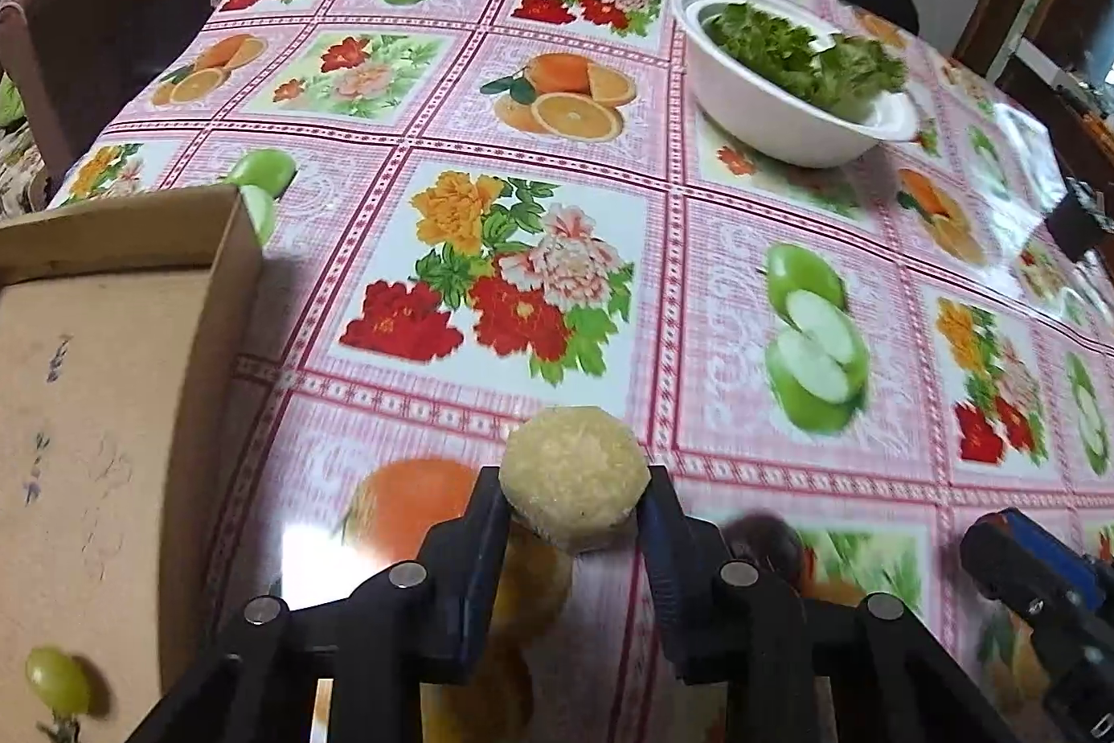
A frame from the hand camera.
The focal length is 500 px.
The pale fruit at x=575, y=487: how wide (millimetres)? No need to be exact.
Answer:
Best guess: 32 mm.
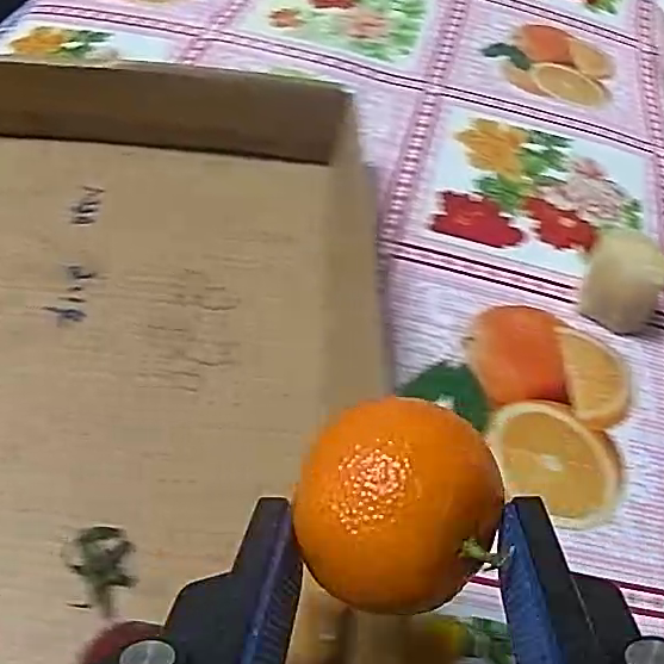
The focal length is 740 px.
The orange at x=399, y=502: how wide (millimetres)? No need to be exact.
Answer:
Best guess: 32 mm.
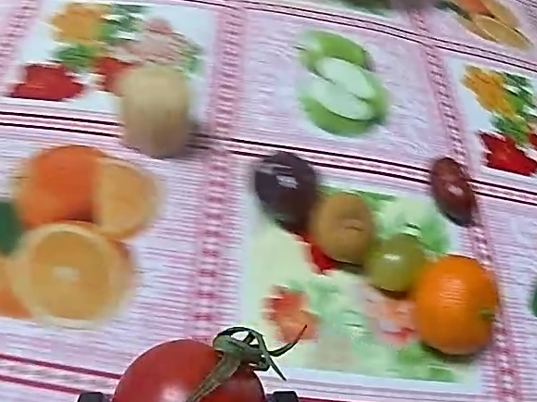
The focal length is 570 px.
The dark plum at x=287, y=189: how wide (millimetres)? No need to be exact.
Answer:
Best guess: 28 mm.
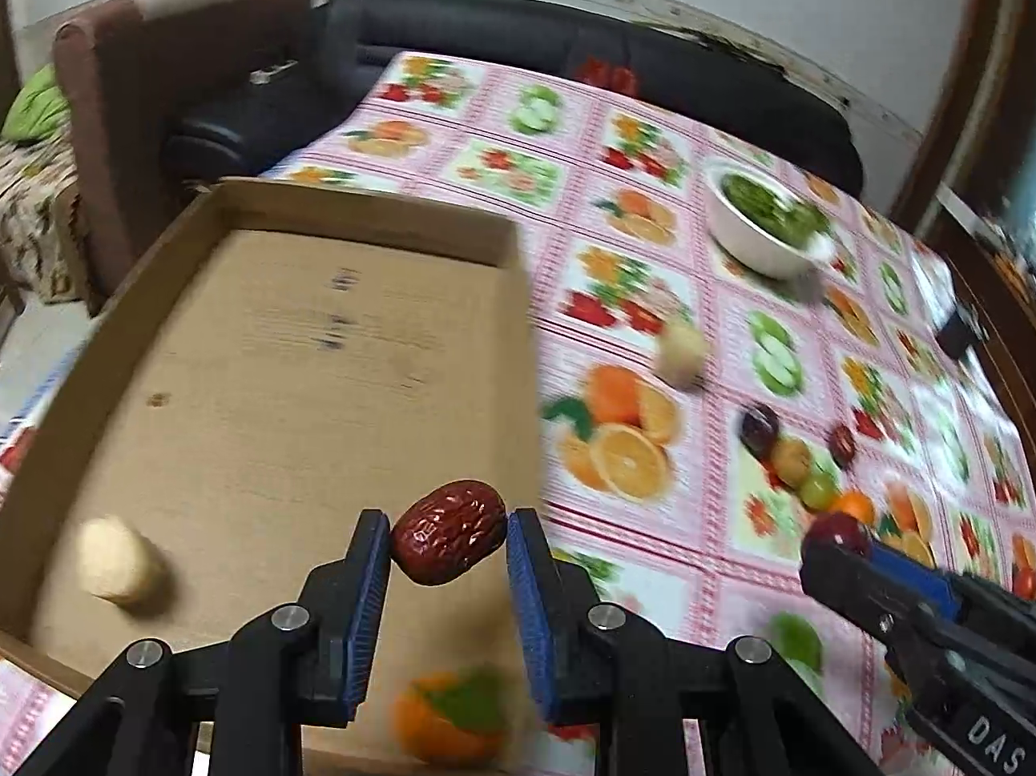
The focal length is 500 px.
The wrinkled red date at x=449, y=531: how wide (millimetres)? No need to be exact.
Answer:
Best guess: 22 mm.
